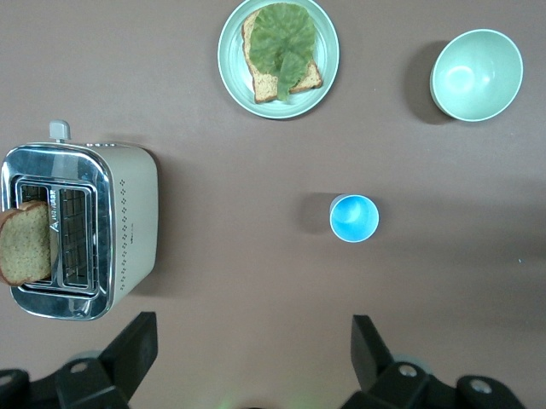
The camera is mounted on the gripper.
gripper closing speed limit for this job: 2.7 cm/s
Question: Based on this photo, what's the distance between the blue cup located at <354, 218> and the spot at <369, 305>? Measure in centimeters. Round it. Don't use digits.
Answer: eighteen centimetres

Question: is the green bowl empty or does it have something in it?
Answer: the green bowl is empty.

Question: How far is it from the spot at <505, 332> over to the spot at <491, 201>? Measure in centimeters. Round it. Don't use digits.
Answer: twenty-seven centimetres

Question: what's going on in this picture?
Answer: a toaster with a slice of bread in it sits on a plain surface with a plate of bread and a green leaf, a green bowl and a blue cup, and black gripper parts show at the bottom.

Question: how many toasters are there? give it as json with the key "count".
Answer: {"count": 1}

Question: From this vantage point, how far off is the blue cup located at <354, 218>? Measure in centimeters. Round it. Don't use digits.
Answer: fifty-nine centimetres

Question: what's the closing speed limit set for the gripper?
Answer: the gripper's closing speed limit is 2.7 cm/s.

